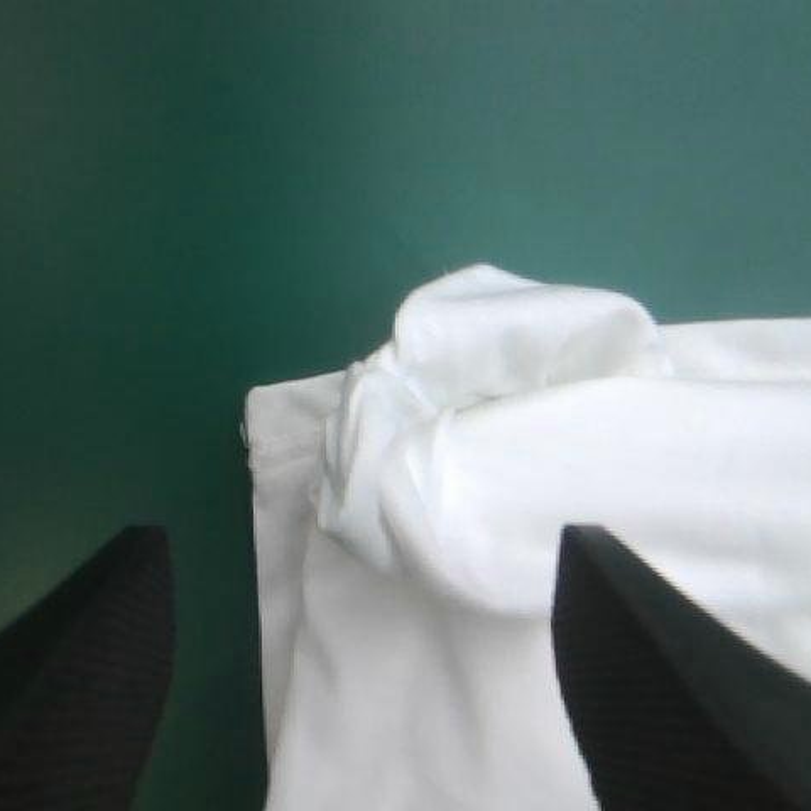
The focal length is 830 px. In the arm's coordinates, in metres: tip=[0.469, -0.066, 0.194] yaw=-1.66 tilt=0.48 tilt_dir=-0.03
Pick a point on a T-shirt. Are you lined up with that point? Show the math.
T-shirt: pixel (538, 440)
Where the gripper would land: (382, 524)
Gap right in the image ≈ 0.045 m
Gap up in the image ≈ 0.022 m
Image right, in the arm's axes = (cos(yaw), sin(yaw)) = (cos(-1.66), sin(-1.66)) = (-0.089, -0.996)
Image up, in the arm's axes = (-sin(yaw), cos(yaw)) = (0.996, -0.089)
Move = gap right * image right + gap up * image up = 0.045 * (-0.089, -0.996) + 0.022 * (0.996, -0.089) = (0.018, -0.047) m
Target = tip + move = (0.469, -0.066) + (0.018, -0.047) = (0.487, -0.113) m
Length of the move = sqrt(0.018^2 + (-0.047)^2) = 0.050 m
Lined up (within 0.02 m)? 0.050 >= 0.02, so no
